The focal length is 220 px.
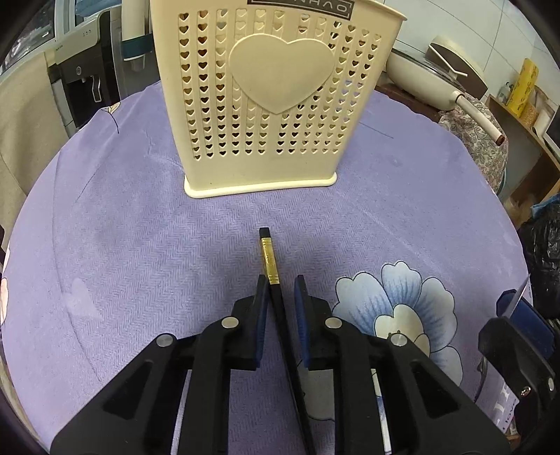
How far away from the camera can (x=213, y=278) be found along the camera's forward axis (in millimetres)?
128

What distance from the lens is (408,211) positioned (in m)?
0.181

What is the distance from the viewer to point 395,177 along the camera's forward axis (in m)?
0.208

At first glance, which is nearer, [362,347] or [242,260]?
[362,347]

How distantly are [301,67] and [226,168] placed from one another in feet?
0.287

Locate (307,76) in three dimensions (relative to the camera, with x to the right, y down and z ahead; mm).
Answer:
(15, -83, 99)

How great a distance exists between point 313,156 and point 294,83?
0.065 metres

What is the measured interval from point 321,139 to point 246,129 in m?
0.055

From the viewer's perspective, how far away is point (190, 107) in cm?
10.0

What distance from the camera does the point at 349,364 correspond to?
0.183ft

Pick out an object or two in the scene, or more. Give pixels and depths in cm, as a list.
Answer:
- purple tablecloth (123, 245): 12.9 cm
- black chopstick (270, 260): 13.4 cm
- cream utensil holder (276, 98): 10.8 cm

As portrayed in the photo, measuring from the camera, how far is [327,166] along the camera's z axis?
0.557 feet

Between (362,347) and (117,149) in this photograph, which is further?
(117,149)

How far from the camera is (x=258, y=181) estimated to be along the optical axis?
167mm

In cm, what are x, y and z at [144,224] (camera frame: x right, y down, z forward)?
(-10.4, -0.2, 14.1)

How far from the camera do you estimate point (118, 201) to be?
0.488ft

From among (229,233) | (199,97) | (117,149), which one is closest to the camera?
(199,97)

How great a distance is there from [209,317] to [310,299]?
2.44 inches
